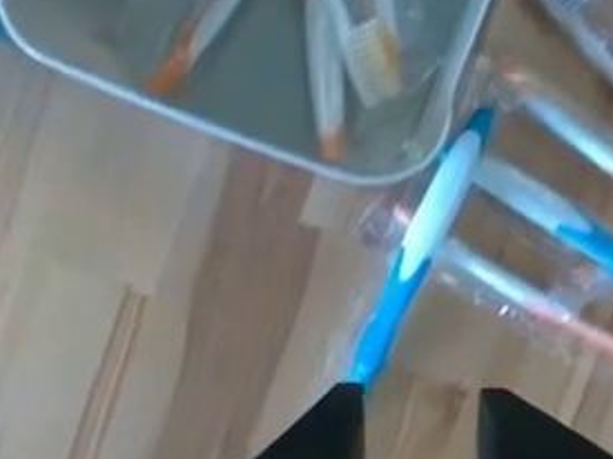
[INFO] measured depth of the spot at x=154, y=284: 11.3 in
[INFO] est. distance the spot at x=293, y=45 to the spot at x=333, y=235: 2.9 in
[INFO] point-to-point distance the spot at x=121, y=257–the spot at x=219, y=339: 2.0 in
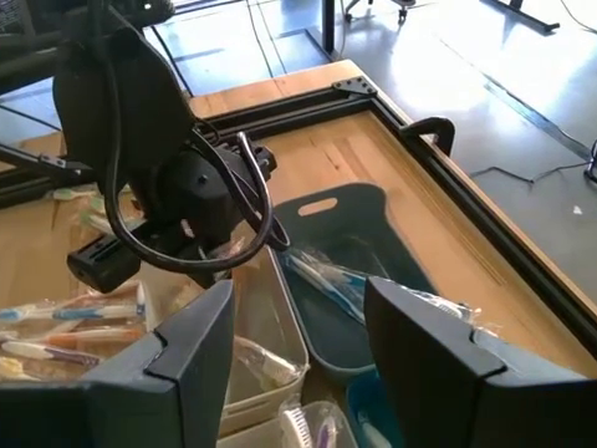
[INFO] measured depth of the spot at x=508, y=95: 85.8 in
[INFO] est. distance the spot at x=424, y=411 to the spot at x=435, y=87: 96.0 in
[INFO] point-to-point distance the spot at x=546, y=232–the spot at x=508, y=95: 37.5 in
